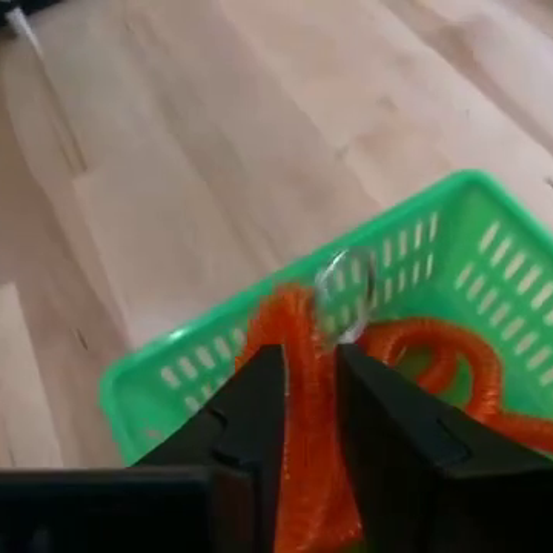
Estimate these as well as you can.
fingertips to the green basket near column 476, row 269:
11.4 centimeters
